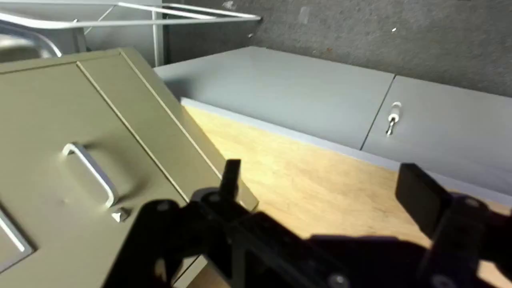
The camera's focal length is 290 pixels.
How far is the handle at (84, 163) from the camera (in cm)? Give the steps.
True size ≈ 9.7 cm
Endpoints: (67, 143), (116, 201)
Size in pixels = √((116 - 67)² + (201 - 143)²) = 76 px
Distance = focal length × true size / size in pixels = 290 × 9.7 / 76 = 37.0 cm
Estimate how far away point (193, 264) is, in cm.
39.7
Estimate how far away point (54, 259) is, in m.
0.31
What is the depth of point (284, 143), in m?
0.49
